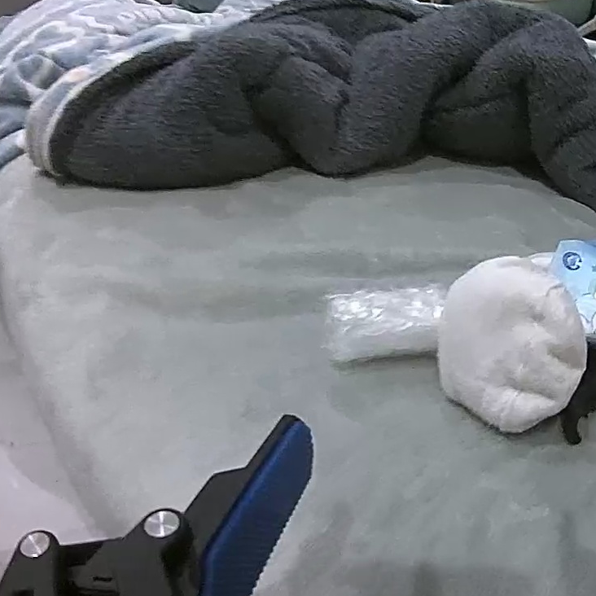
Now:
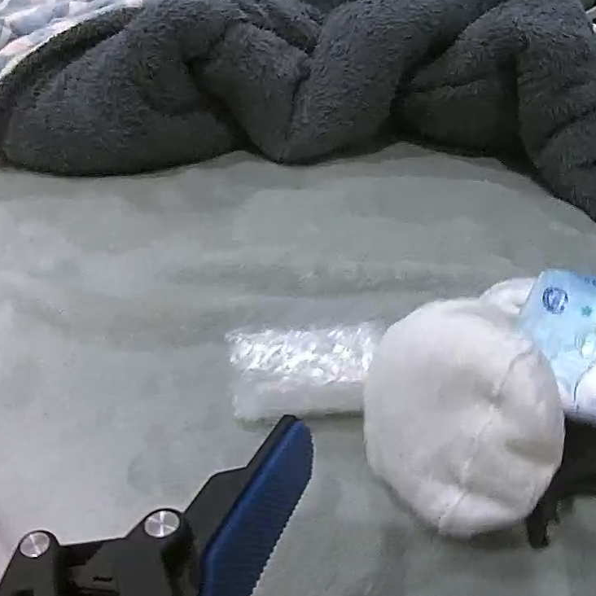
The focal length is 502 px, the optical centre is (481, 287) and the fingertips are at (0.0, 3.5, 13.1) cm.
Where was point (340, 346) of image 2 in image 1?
[416, 300]
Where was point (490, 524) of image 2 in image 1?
[538, 416]
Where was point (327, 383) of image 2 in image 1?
[407, 327]
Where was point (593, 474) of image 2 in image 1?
out of view
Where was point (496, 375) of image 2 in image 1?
[537, 300]
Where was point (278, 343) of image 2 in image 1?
[367, 299]
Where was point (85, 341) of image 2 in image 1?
[184, 317]
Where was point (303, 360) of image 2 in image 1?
[388, 311]
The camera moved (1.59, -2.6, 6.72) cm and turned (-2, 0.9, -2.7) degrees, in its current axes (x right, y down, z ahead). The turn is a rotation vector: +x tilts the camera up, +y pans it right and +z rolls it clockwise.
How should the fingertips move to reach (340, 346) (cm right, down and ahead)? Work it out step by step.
Match in image 1: (416, 300)
Lens distortion: small
Without the rotation = (416, 300) rotated by (2, -0.9, 2.7) degrees = (408, 279)
Shift in x = 408 - 340 = 68 px
Pixels from centre = 408 - 481 = -73 px
Depth = (focal length · move right - pixels from centre · move ahead) / shift = (502 · 1.59 - (-73) · 6.72) / 68 = (798.18 - (-490.56)) / 68 = 1288.74 / 68 = 19.0 cm
Right of the camera ≈ -5.5 cm
Down from the camera ≈ 2.3 cm
Offset = (right, down, depth) - fingertips = (-5.5, 2.3, 19.0) - (0.0, 3.5, 13.1) = (-5.5, -1.2, 5.9) cm
Between the fingers? no
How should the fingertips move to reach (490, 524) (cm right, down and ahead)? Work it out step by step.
Match in image 1: (538, 416)
Lens distortion: too large to triangulate
Depth ≈ 14.7 cm
Right of the camera ≈ 0.3 cm
Down from the camera ≈ 7.6 cm
Offset = (right, down, depth) - fingertips = (0.3, 7.6, 14.7) - (0.0, 3.5, 13.1) = (0.3, 4.1, 1.6) cm
Between the fingers? no
